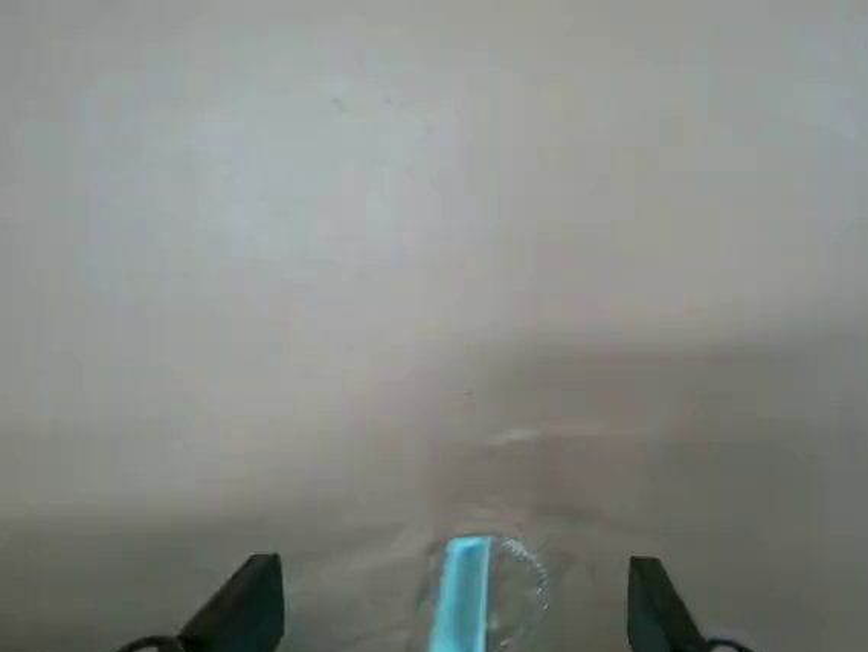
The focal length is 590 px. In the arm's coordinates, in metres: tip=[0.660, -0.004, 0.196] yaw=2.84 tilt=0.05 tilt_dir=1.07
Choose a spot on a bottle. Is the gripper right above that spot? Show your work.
Bottle: pixel (466, 625)
Where the gripper would land: (485, 401)
Error right in the picture ~ -0.005 m
Error up in the picture ~ -0.075 m
Picture right, in the arm's axes = (cos(yaw), sin(yaw)) = (cos(2.84), sin(2.84)) = (-0.955, 0.297)
Picture up, in the arm's axes = (-sin(yaw), cos(yaw)) = (-0.297, -0.955)
Move = error right * picture right + error up * picture up = -0.005 * (-0.955, 0.297) + (-0.075) * (-0.297, -0.955) = (0.027, 0.070) m
Goal = tip + move = (0.660, -0.004) + (0.027, 0.070) = (0.687, 0.066) m
Length of the move = sqrt(0.027**2 + 0.070**2) = 0.075 m
Lined up (within 0.02 m)? 0.075 >= 0.02, so no
